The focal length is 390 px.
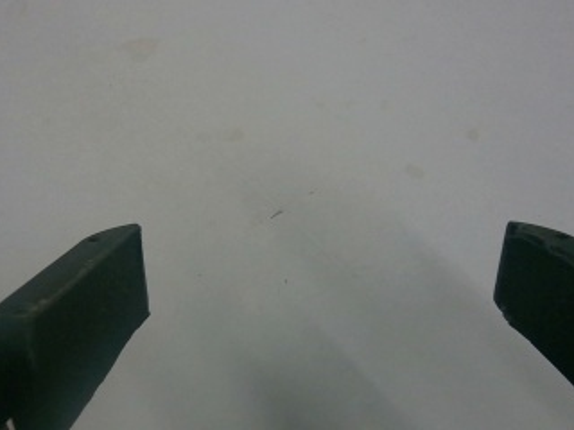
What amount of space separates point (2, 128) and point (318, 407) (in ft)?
0.657

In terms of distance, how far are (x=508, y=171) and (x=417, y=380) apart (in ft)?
0.382

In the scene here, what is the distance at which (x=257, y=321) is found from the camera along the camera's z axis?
0.496ft

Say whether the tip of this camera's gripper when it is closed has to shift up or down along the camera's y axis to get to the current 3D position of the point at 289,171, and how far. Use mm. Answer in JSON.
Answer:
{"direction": "up", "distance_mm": 28}

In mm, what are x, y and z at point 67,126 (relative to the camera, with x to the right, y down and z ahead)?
(-112, -45, 198)

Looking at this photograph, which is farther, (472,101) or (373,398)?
(472,101)

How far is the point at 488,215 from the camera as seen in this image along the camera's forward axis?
7.09 inches

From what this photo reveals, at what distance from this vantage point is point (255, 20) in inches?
9.88

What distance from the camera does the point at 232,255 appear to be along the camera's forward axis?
0.165m

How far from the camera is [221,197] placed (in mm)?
180

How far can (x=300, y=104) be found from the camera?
212mm

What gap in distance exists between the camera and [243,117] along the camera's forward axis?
0.676ft

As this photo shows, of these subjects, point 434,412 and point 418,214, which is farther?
point 418,214

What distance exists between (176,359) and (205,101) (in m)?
0.134

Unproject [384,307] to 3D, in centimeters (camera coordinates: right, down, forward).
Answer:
(3.9, 3.7, 15.6)

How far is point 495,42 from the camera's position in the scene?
0.248 meters

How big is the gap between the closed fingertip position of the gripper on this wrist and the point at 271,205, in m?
0.069

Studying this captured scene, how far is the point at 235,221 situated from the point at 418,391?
0.099m

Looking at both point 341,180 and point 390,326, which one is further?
point 341,180

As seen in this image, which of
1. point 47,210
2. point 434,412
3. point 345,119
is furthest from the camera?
point 345,119

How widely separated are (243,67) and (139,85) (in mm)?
59

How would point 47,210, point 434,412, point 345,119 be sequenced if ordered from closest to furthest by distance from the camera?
point 434,412, point 47,210, point 345,119

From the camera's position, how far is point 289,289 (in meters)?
0.158

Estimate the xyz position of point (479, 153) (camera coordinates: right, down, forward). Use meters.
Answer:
(0.099, -0.032, 0.199)

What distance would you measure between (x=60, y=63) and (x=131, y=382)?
0.185 metres

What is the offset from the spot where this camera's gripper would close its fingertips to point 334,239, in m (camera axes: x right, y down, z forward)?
(0.012, 0.004, 0.058)

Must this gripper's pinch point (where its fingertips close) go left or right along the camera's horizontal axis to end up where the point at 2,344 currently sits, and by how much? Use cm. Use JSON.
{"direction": "left", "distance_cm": 5.2}
